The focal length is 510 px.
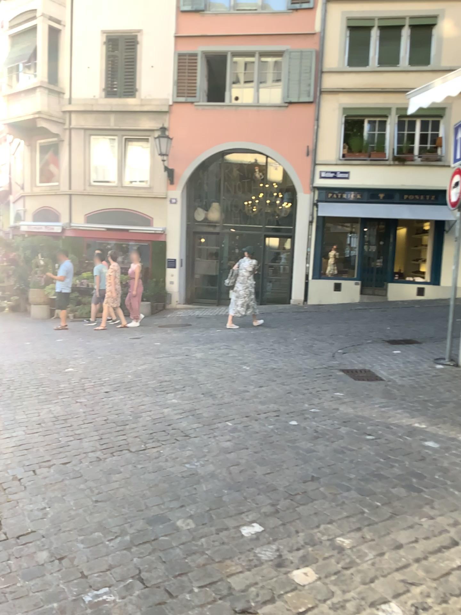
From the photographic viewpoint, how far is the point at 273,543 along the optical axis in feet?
7.71

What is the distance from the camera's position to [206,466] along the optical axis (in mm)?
3303

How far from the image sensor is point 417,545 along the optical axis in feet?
7.58

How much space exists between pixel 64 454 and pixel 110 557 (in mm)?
1440

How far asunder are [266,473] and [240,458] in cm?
30

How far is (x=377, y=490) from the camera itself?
2.92m

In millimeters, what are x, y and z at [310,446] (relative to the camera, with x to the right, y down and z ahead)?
(575, 1048, 3637)

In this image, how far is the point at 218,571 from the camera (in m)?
2.14

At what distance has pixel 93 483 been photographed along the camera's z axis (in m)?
3.08

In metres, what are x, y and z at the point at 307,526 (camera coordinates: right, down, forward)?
(0.38, 1.11, 2.50)

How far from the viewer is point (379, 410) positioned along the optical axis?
4.53 m

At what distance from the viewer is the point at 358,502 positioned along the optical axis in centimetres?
277

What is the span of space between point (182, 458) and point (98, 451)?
2.07 feet

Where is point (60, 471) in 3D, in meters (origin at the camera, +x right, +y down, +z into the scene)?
(-1.10, 1.10, 3.28)

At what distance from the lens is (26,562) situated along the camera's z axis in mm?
2256
